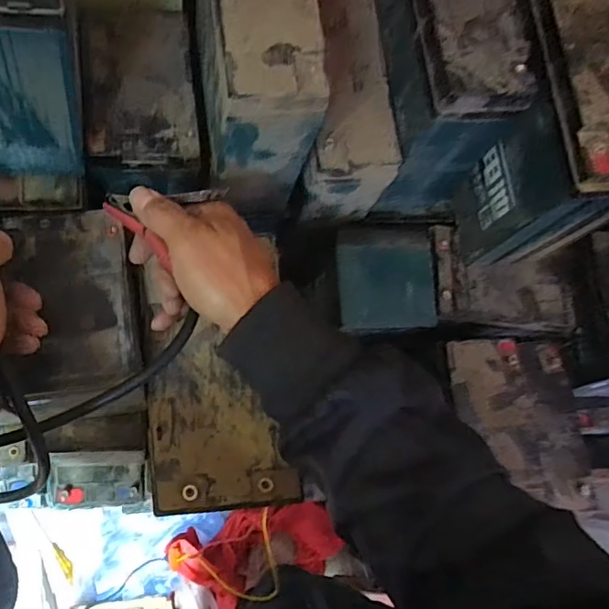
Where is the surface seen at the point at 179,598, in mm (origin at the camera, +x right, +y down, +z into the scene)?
(-307, 721, 1198)

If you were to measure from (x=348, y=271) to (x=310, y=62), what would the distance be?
193mm

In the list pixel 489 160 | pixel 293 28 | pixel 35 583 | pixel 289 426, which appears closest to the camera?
pixel 289 426

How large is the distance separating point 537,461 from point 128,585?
105.6cm

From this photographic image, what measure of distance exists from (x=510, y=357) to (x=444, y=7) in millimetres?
297

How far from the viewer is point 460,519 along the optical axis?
314 millimetres

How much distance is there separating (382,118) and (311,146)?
2.78 inches

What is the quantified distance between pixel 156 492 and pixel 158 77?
350 millimetres

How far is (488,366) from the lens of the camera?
52.4cm

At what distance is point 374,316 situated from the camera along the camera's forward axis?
523 mm

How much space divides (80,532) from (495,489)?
1.189m

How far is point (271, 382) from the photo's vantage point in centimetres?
35.2

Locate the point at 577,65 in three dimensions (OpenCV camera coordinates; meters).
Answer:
(0.181, -0.162, 0.425)

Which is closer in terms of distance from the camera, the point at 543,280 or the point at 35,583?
the point at 543,280

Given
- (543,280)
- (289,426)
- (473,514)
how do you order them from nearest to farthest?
(473,514) → (289,426) → (543,280)

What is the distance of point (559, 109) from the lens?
431 millimetres

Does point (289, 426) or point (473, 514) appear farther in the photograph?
point (289, 426)

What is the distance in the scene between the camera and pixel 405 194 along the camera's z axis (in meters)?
0.536

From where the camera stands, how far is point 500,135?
0.496 m

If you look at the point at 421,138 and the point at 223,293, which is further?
the point at 421,138

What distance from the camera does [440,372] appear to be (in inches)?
20.48

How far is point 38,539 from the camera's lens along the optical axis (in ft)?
3.960

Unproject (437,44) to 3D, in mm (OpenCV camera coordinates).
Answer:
(90, -186, 428)
